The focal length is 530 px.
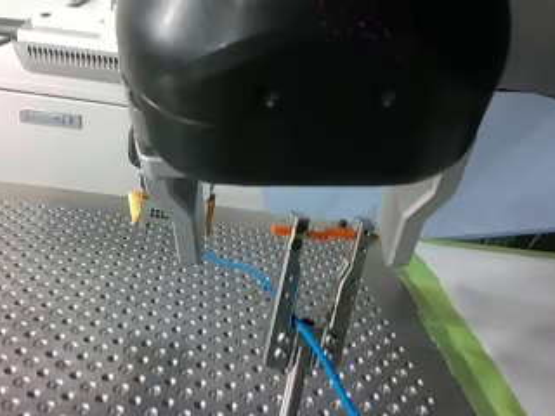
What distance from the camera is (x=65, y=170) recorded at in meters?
1.088

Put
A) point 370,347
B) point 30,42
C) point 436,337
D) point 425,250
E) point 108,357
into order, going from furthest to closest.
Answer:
point 425,250 → point 436,337 → point 370,347 → point 108,357 → point 30,42

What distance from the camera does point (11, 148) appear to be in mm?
1056

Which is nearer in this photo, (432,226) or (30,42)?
(30,42)

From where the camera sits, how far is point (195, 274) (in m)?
0.487

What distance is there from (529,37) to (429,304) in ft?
2.557

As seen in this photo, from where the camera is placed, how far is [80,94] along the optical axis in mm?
1045

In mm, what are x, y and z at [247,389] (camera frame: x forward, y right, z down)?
(347, -20, 121)

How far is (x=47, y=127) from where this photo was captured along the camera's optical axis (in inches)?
41.56

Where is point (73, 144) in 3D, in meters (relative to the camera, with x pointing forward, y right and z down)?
(1.074, -0.419, -0.130)

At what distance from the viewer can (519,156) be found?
88.1 centimetres

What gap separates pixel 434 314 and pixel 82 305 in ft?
1.024

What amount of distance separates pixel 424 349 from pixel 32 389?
29.5 cm

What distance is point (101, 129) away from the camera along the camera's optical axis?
1.074 meters

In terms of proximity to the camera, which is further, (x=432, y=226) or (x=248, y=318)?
(x=432, y=226)

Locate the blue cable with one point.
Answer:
(337, 383)

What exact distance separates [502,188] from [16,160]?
90.9cm

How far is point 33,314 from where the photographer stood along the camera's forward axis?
384mm
